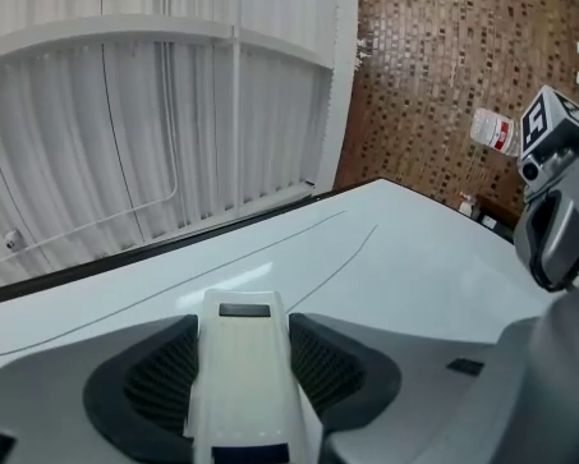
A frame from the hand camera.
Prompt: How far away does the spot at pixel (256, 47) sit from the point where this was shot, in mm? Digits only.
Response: 1275

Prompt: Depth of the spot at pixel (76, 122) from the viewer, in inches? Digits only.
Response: 24.3

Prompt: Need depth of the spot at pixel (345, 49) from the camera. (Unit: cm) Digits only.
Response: 170.1

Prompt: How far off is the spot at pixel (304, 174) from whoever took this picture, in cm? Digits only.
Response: 278.1

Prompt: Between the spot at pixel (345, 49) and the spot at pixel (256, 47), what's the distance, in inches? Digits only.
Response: 45.3

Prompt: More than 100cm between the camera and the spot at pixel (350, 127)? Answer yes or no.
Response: yes

